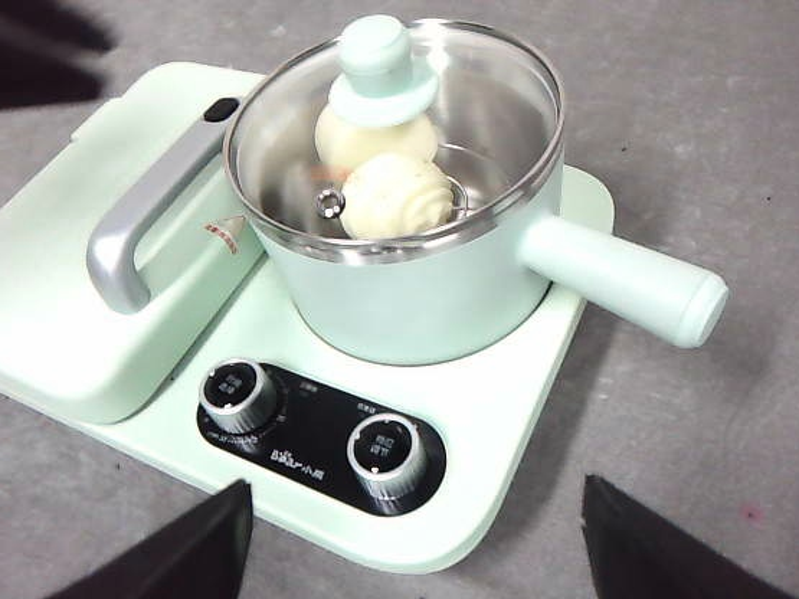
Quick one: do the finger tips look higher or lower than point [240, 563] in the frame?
In the frame, the finger tips appear higher than point [240, 563].

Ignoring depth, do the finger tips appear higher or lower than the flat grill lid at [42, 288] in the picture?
In the picture, the finger tips appear lower than the flat grill lid at [42, 288].

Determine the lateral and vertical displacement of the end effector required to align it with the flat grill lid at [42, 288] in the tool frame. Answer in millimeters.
Go 203 mm left and 28 mm down.

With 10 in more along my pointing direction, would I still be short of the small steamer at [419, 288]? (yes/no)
no

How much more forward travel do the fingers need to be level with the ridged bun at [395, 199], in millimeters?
Something like 210 mm.

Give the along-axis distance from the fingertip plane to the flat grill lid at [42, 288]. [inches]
9.4 in or so.

